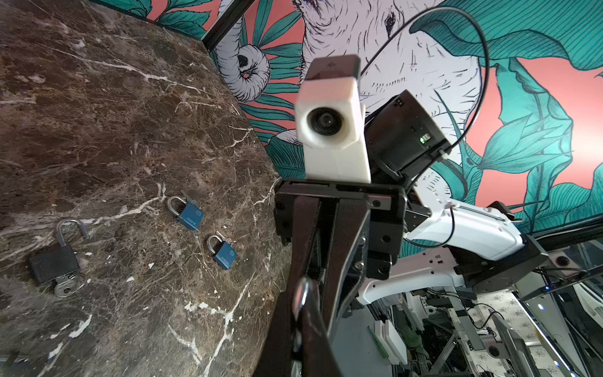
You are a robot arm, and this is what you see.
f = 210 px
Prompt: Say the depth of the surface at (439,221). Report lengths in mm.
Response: Around 277 millimetres.

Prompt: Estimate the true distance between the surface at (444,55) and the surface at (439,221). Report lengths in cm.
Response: Around 48.6 centimetres.

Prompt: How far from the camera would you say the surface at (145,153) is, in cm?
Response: Around 36.4 centimetres.

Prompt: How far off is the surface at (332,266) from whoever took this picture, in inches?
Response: Around 4.6 inches.

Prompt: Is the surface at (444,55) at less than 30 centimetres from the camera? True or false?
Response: False.

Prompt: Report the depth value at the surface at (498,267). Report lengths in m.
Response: Around 0.315 metres.

